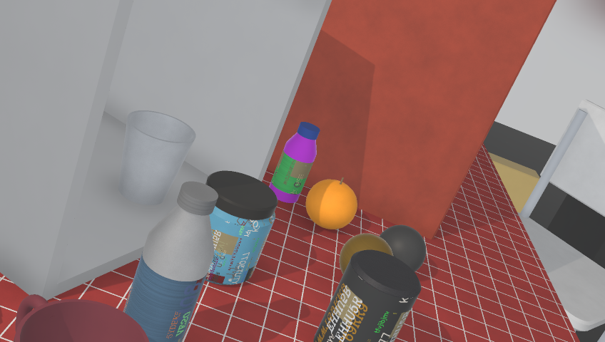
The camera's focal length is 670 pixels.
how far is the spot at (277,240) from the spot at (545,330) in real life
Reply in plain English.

My estimate is 0.384 m.

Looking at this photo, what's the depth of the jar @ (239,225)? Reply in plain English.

Approximately 0.687 m.

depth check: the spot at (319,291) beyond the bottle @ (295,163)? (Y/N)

N

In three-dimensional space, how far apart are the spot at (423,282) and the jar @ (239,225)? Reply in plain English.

I get 0.324 m.

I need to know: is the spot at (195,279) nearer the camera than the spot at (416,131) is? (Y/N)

Y

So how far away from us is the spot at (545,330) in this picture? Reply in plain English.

Its depth is about 0.904 m.

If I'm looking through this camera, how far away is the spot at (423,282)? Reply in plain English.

That's 0.899 m.

